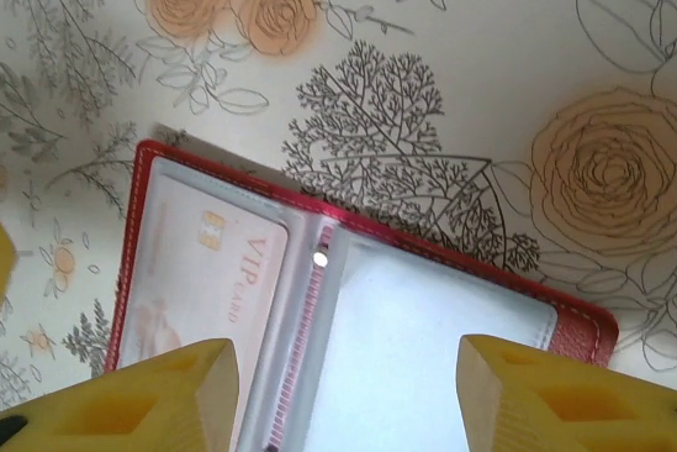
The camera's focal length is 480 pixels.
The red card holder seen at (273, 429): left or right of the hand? left
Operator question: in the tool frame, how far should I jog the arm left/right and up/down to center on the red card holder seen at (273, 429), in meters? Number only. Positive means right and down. (-0.02, 0.07)
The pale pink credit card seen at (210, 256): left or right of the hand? left
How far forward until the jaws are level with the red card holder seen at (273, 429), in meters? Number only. 0.04
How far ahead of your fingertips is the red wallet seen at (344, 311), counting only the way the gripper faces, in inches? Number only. 2
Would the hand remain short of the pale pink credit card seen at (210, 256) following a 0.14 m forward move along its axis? No
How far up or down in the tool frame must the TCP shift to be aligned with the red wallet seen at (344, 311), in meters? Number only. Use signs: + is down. 0.03
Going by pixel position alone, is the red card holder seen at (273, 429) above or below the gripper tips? Below
